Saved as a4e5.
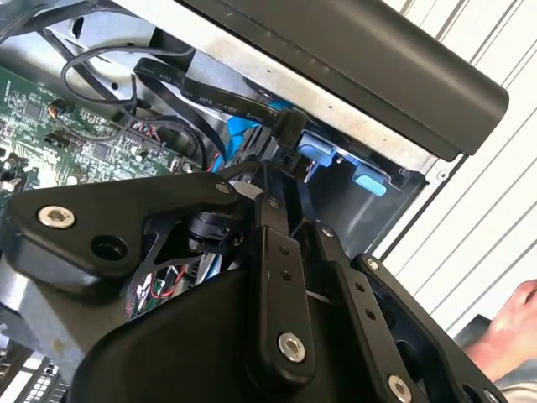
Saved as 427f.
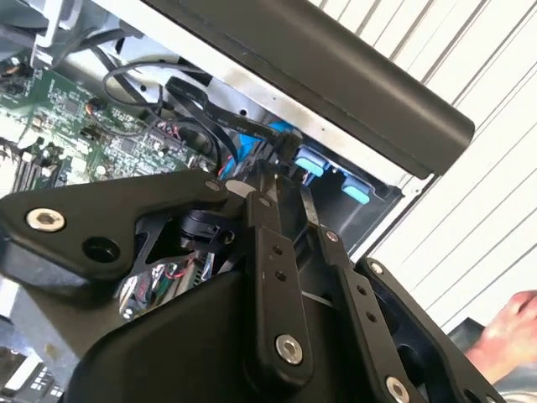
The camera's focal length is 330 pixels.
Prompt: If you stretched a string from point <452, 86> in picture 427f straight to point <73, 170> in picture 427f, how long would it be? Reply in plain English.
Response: The estimated distance from point <73, 170> in picture 427f to point <452, 86> in picture 427f is 38.1 cm.

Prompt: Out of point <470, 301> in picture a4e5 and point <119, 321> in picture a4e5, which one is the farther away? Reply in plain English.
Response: Of the pair point <470, 301> in picture a4e5 and point <119, 321> in picture a4e5, the one farther out is point <470, 301> in picture a4e5.

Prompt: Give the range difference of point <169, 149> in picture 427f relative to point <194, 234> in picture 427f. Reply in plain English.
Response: Point <169, 149> in picture 427f sits deeper in the scene than point <194, 234> in picture 427f, by 22.1 cm.

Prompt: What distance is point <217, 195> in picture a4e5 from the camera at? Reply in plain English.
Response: The z-distance from the camera to point <217, 195> in picture a4e5 is 10.8 cm.

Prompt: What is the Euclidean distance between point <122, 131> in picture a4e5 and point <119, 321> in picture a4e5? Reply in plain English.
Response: The distance of point <122, 131> in picture a4e5 from point <119, 321> in picture a4e5 is about 24.4 cm.

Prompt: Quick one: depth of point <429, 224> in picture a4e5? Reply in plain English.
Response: Looking through the camera, point <429, 224> in picture a4e5 is about 35.2 cm away.

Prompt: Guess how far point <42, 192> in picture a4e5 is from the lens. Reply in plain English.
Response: The depth at point <42, 192> in picture a4e5 is 7.3 cm.

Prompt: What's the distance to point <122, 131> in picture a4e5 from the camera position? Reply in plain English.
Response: Point <122, 131> in picture a4e5 appears at a camera distance of 27.8 cm.

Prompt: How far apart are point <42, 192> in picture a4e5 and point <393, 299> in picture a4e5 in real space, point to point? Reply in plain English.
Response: Measured point to point, point <42, 192> in picture a4e5 and point <393, 299> in picture a4e5 are 10.2 cm apart.

